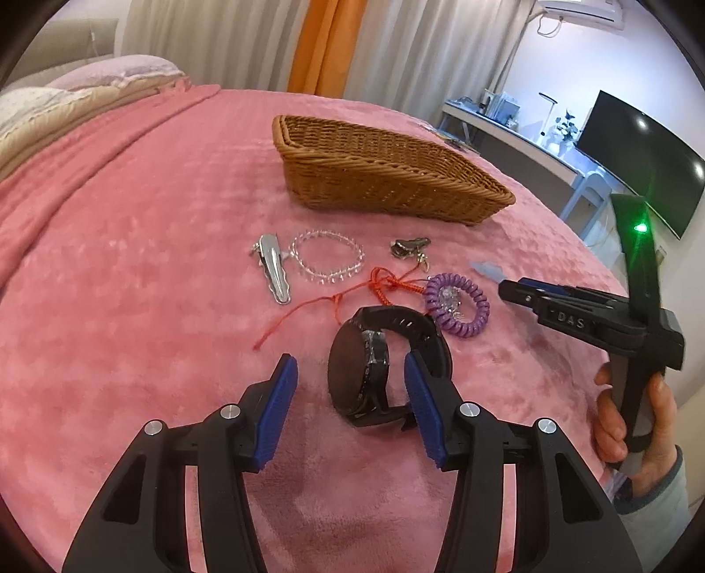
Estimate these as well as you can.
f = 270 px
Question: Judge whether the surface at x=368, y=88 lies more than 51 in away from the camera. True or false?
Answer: True

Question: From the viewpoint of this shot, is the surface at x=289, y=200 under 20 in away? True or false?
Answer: True

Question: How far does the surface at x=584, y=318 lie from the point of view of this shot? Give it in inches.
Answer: It's 5.0 in away.

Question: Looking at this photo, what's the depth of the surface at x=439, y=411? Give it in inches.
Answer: That's 3.0 in.

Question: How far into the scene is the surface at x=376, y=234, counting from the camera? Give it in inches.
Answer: It's about 9.6 in away.

